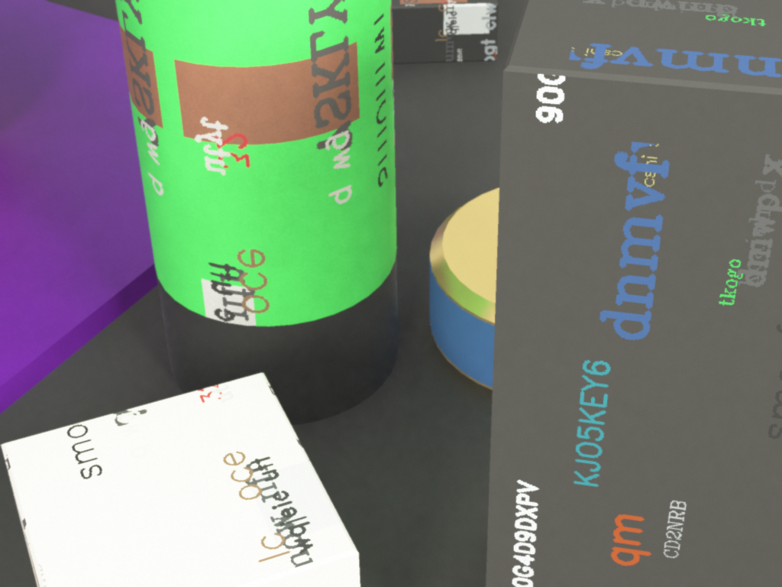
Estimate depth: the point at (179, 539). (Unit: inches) 12.4 inches
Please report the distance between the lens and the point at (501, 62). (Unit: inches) 24.6 inches
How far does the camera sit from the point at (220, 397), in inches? 13.9 inches
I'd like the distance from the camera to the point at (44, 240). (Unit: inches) 19.8 inches
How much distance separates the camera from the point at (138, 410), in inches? 13.8 inches
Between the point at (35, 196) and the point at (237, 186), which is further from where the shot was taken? the point at (35, 196)
